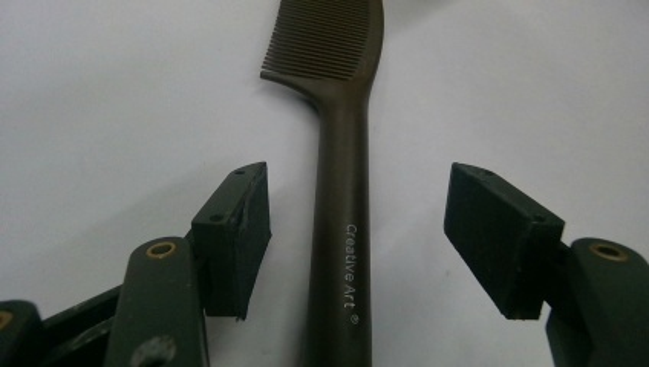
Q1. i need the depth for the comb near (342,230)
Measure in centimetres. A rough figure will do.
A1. about 10 centimetres

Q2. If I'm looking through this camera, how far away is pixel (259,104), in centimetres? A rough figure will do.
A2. about 14 centimetres

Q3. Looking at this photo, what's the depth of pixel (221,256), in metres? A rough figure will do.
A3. about 0.07 metres

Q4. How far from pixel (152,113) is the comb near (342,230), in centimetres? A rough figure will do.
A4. about 8 centimetres

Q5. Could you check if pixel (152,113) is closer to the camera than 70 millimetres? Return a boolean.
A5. false

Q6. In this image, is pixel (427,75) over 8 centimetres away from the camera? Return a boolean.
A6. true

